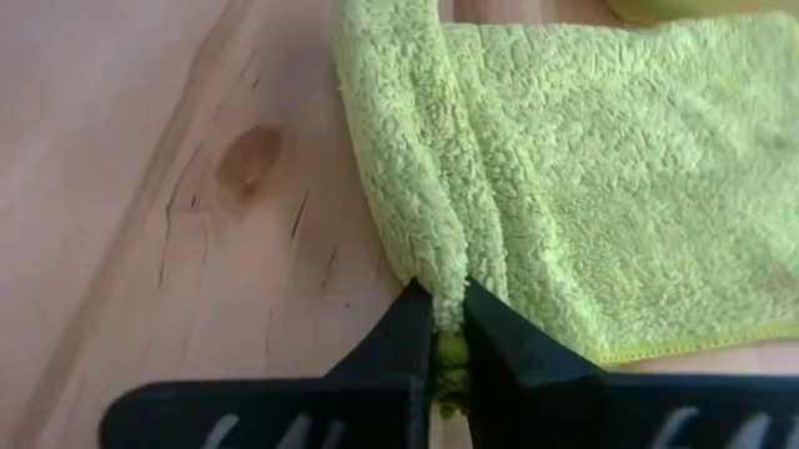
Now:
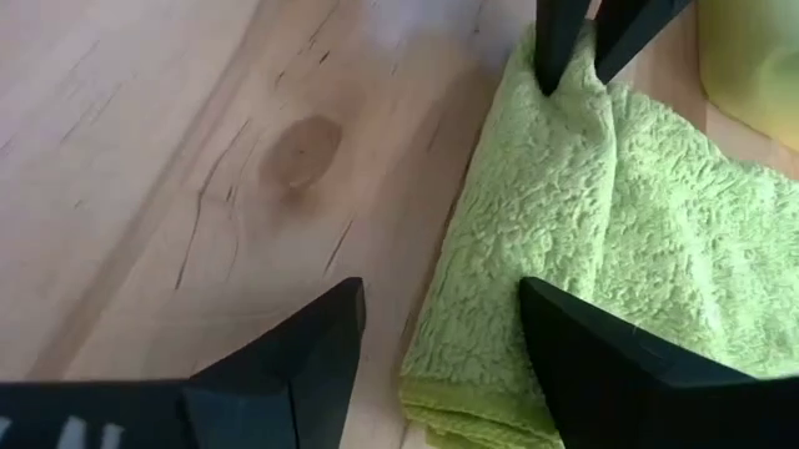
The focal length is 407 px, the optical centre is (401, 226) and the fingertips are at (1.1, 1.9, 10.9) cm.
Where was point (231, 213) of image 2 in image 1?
[197, 216]
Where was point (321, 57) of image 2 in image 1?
[253, 85]
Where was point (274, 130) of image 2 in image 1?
[223, 145]
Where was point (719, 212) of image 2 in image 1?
[657, 76]
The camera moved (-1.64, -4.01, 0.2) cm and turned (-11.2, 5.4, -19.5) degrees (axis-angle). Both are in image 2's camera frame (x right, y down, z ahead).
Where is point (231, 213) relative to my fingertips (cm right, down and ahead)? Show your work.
Same point in image 1: (197, 216)
Lens distortion: small
Corrected for the turn = (197, 216) rotated by (11.2, -5.4, 19.5) degrees = (168, 52)
Shift in y = 52 - 213 = -161 px
Pixels from centre = 52 - 226 = -174 px
Depth = (focal length * move down - pixels from centre * move ahead) / shift = (407 * (-4.01) - (-174) * 0.2) / (-161) = (-1632.07 - (-34.8)) / (-161) = -1597.27 / (-161) = 9.9 cm
Right of the camera = (x - centre x) * depth / focal length = (231 - 401) * 9.9 / 407 = -4.1 cm
Down from the camera = (y - centre y) * depth / focal length = (213 - 226) * 9.9 / 407 = -0.3 cm
From the fingertips = (right, down, depth) - fingertips = (-4.1, -0.3, 9.9) - (1.1, 1.9, 10.9) = (-5.2, -2.2, -1.0) cm
Between the fingers? no
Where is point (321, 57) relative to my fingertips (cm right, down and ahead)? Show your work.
Same point in image 1: (253, 85)
Lens distortion: small
Corrected for the turn = (253, 85) rotated by (11.2, -5.4, 19.5) degrees = (269, -75)
Shift in y = -75 - 57 = -132 px
Pixels from centre = -75 - 226 = -301 px
Depth = (focal length * move down - pixels from centre * move ahead) / shift = (407 * (-4.01) - (-301) * 0.2) / (-132) = (-1632.07 - (-60.2)) / (-132) = -1571.87 / (-132) = 11.9 cm
Right of the camera = (x - centre x) * depth / focal length = (321 - 401) * 11.9 / 407 = -2.3 cm
Down from the camera = (y - centre y) * depth / focal length = (57 - 226) * 11.9 / 407 = -4.9 cm
From the fingertips = (right, down, depth) - fingertips = (-2.3, -4.9, 11.9) - (1.1, 1.9, 10.9) = (-3.4, -6.8, 1.0) cm
Between the fingers? no
